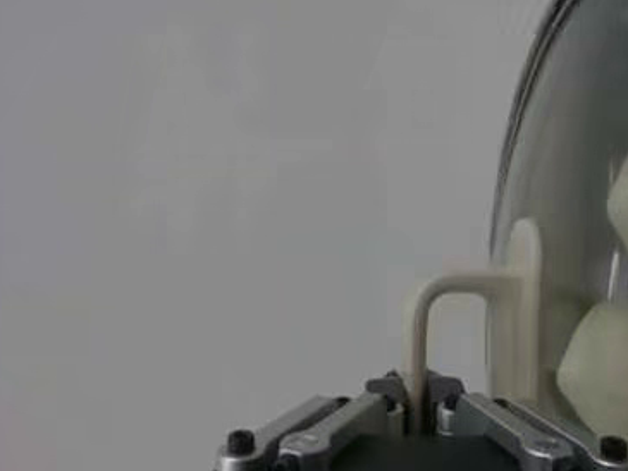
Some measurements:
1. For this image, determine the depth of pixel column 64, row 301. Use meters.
0.52 meters.
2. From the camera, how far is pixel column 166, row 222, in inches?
20 inches.
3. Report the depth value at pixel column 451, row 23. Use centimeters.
49 centimeters.
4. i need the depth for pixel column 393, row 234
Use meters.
0.51 meters.
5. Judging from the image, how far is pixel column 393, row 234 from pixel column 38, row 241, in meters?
0.31 meters.
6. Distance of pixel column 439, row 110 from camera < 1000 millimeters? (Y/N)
Y.
